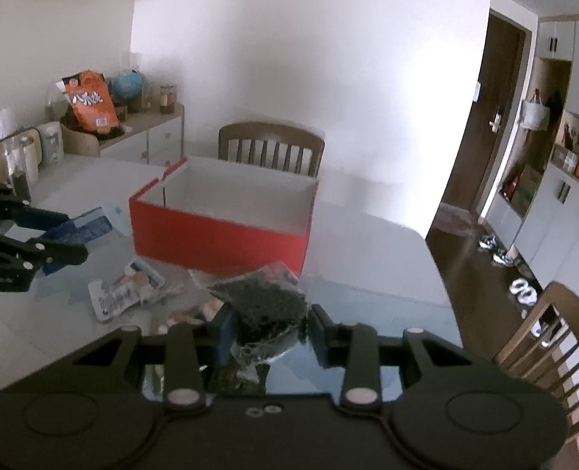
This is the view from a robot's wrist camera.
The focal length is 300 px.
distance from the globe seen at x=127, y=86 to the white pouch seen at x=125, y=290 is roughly 118.4 centimetres
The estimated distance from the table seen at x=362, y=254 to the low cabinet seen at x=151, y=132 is 96.6 centimetres.
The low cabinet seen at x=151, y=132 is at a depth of 107.5 centimetres.
